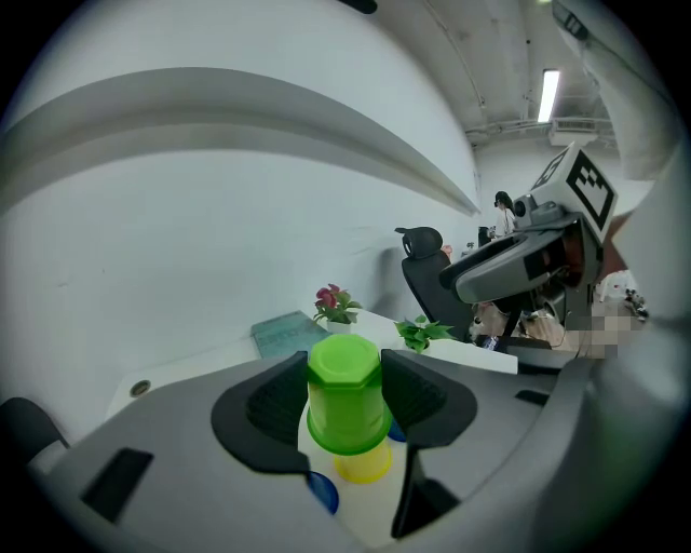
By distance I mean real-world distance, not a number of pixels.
Can you measure the point at (245, 338) to the point at (428, 367)? -> 52.8 cm
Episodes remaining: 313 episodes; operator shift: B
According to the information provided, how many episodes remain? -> 313 episodes
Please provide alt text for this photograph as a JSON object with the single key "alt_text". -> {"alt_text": "Wide-angle view of a gripper holding a green cup over a white table with potted plants"}
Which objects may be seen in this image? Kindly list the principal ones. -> Green cup, yellow and blue round objects, potted plants, flat teal object, table, office chair, gripper devices, person
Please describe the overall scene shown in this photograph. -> A gripper holds a green cup-like object above a white table, with yellow and blue round objects beneath it. Potted plants and a flat teal object rest on the table beside a plain white wall. Another gripper device, a black office chair and a person are visible towards the right.
